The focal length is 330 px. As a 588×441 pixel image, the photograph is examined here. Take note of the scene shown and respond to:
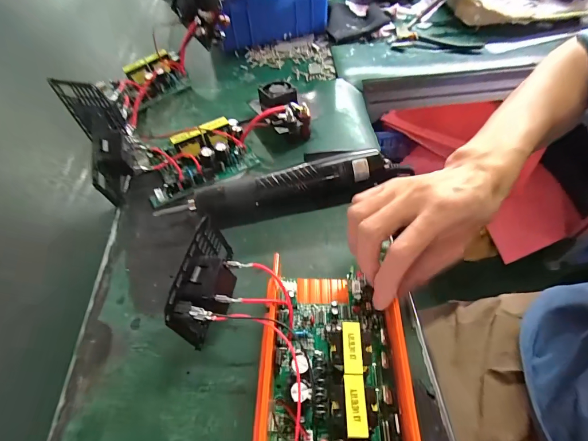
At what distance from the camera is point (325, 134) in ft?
1.36

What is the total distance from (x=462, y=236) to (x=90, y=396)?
305 mm

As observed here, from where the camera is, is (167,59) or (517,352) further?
(167,59)

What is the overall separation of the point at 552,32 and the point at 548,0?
8.2 cm

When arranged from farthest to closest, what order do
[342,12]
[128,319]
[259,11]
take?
[342,12]
[259,11]
[128,319]

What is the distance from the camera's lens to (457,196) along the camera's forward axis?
0.766 ft

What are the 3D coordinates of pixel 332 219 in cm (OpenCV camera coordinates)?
(4.0, -0.1, 34.1)

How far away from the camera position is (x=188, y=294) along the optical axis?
234 mm

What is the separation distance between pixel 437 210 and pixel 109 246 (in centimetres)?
30.8

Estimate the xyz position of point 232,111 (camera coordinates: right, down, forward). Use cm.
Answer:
(-8.2, -14.7, 44.4)

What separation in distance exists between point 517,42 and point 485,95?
0.09 meters

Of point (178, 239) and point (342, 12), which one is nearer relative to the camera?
point (178, 239)

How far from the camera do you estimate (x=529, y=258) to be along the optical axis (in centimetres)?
102.4

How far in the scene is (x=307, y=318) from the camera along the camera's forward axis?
267 mm

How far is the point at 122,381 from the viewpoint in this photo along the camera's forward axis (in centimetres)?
25.3

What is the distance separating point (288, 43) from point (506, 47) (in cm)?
34.1

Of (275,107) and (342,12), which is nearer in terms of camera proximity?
(275,107)

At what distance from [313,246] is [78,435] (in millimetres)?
231

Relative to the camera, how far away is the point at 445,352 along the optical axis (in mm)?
461

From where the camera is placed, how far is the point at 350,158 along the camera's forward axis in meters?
0.34

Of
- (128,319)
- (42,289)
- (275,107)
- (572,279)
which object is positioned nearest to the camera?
(128,319)

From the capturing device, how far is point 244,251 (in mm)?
316

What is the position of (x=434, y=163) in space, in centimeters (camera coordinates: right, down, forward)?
(47.6, -19.3, 111.2)
